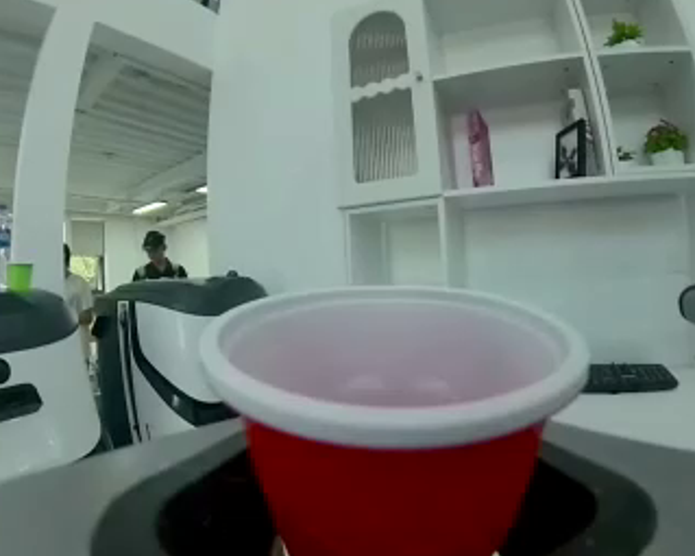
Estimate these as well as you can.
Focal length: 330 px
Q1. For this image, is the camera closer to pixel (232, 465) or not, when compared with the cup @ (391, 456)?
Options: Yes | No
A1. No

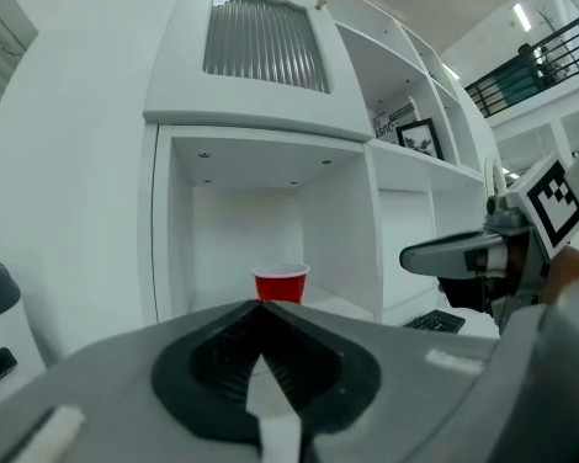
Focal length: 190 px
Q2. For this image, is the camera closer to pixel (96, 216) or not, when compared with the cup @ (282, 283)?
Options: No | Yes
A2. No

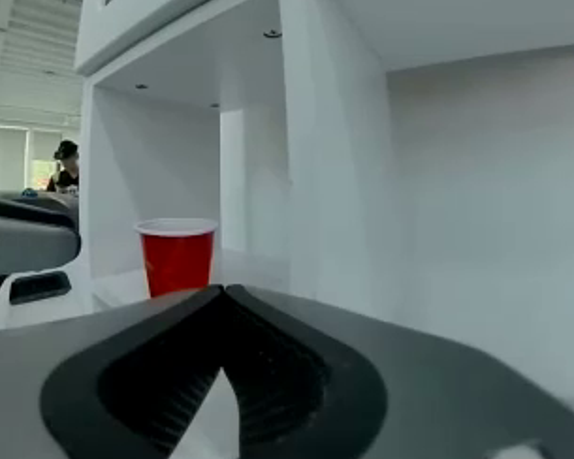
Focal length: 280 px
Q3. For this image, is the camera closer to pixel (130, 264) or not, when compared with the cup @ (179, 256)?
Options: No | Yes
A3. No

